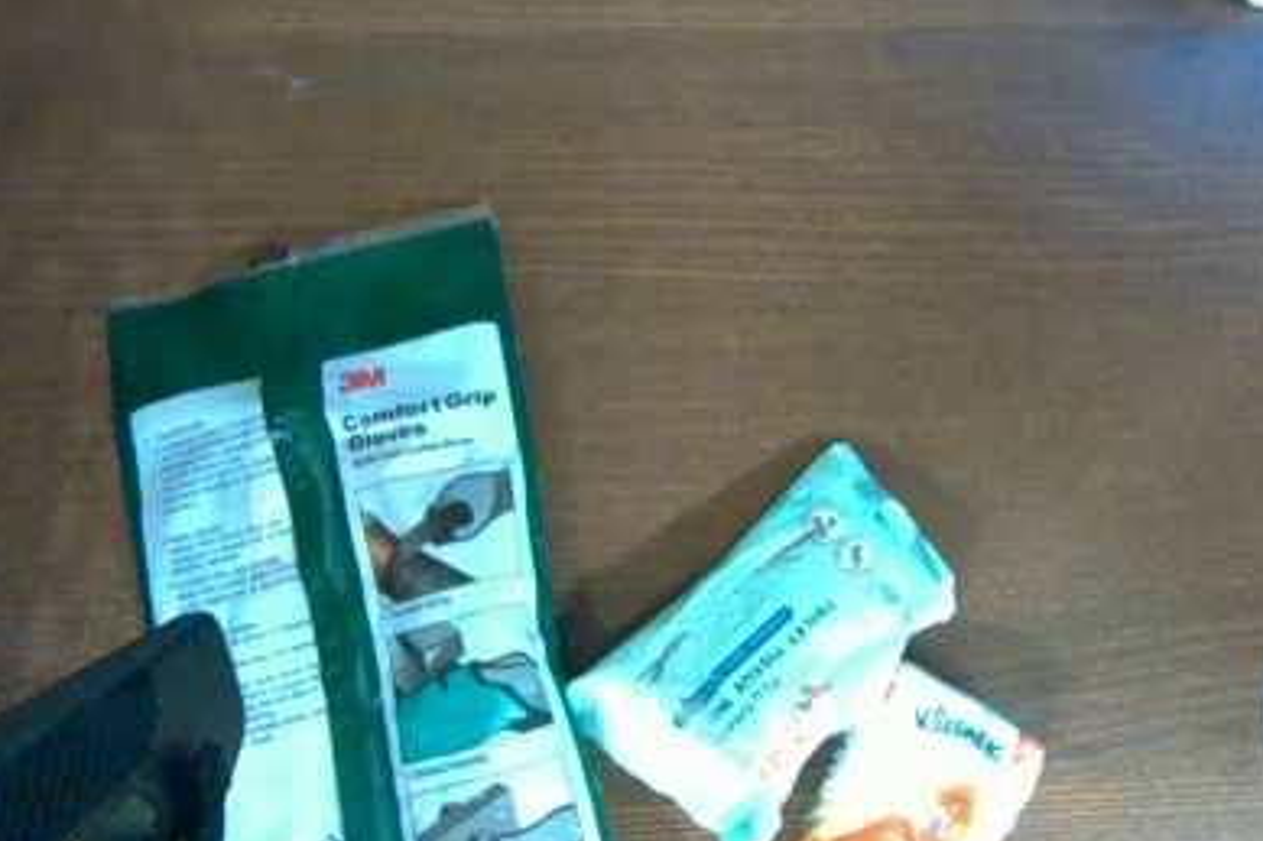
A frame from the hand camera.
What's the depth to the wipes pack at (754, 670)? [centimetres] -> Around 31.9 centimetres.
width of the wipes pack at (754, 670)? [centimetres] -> Close to 6.2 centimetres.
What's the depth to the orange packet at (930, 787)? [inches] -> 12.8 inches.
